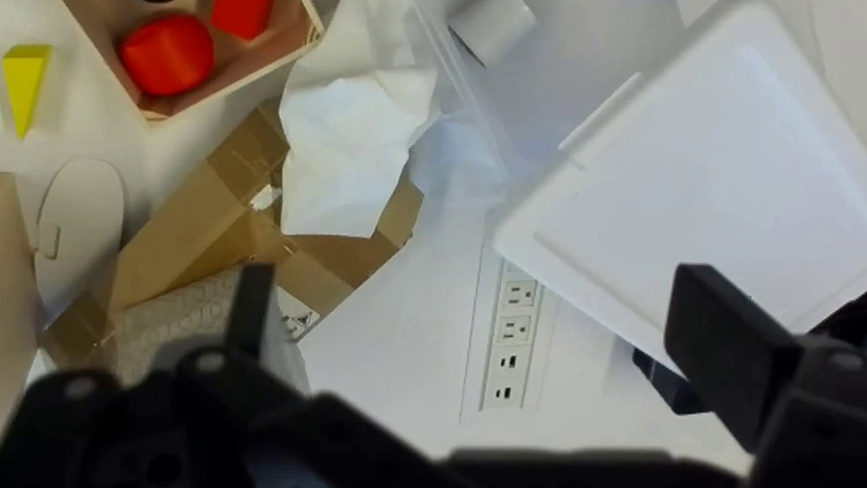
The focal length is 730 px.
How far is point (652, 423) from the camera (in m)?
0.765
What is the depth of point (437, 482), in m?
0.080
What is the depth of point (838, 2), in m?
0.561
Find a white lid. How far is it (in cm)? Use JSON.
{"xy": [718, 172], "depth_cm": 46.8}
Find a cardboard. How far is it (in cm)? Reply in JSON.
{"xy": [211, 232], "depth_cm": 50.7}
